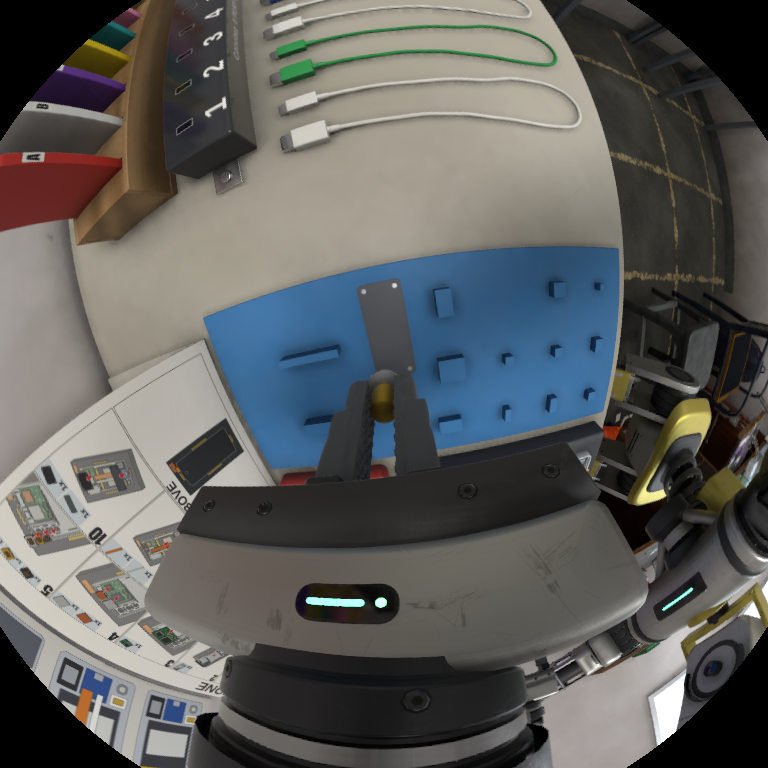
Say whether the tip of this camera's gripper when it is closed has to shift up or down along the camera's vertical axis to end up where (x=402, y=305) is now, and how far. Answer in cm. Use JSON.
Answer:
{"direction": "up", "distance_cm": 5.8}

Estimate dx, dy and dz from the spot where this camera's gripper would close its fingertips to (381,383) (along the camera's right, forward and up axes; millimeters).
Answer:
(-2, 4, 5)

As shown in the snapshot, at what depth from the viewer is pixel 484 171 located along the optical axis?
137mm

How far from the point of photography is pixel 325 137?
4.84 inches

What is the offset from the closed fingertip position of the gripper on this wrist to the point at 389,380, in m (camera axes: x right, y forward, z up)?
(0.003, 0.004, 0.007)

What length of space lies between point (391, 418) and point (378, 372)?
3.2 cm

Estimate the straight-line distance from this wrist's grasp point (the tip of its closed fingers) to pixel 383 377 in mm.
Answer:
9

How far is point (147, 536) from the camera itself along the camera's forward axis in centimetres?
14.1

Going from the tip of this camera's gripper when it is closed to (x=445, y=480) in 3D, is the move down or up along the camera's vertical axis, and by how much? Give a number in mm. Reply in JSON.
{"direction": "down", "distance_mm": 18}

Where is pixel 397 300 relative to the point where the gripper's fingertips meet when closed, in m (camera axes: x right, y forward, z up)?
(0.009, 0.026, 0.061)

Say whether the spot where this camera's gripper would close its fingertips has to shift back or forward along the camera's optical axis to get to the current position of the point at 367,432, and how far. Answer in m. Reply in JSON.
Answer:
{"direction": "back", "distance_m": 0.034}

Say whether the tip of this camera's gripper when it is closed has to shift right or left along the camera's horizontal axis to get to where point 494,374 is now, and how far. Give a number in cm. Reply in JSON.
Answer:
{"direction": "right", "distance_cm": 8.7}

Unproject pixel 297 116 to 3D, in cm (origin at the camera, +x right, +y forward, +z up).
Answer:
(-6.0, 11.8, 18.6)

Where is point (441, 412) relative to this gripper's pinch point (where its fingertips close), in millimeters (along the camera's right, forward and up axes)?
(47, 67, -18)

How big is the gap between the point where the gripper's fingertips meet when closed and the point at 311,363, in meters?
0.077

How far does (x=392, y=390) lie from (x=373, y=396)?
0.011 m

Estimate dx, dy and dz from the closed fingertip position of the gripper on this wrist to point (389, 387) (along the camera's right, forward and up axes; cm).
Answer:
(0.3, -0.6, 0.3)

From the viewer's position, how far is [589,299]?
0.560ft

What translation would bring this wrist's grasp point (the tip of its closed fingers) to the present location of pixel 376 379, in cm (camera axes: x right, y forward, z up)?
(-0.4, 0.5, 0.7)
